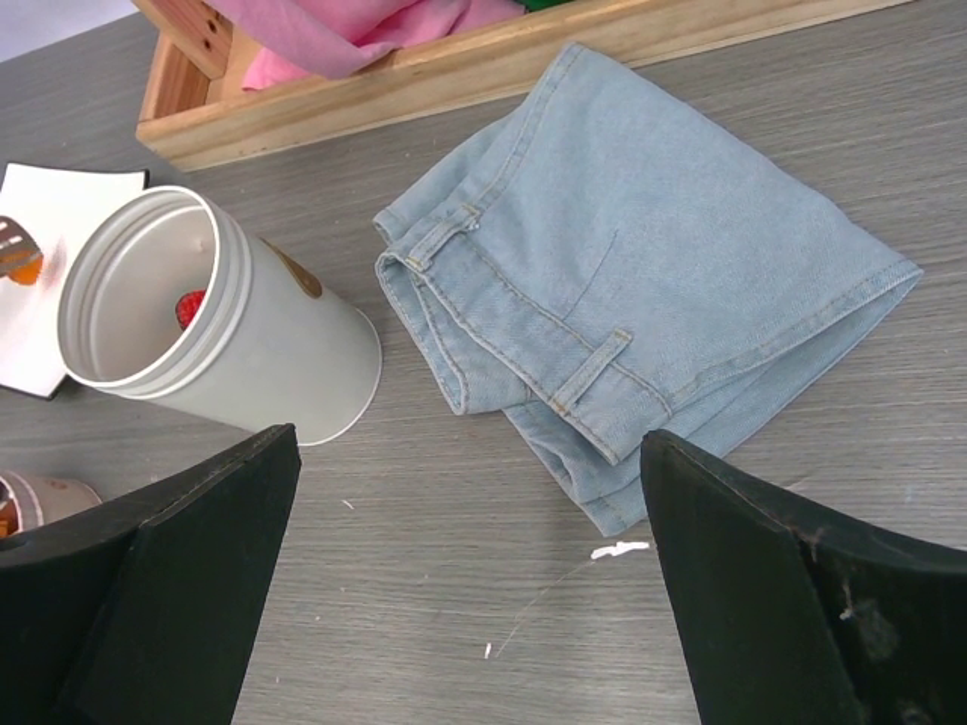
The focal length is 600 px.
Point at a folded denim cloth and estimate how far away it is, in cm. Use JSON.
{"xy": [650, 287], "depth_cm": 33.3}
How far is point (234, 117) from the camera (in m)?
0.459
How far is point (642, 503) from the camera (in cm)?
29.7
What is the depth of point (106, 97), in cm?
61.1
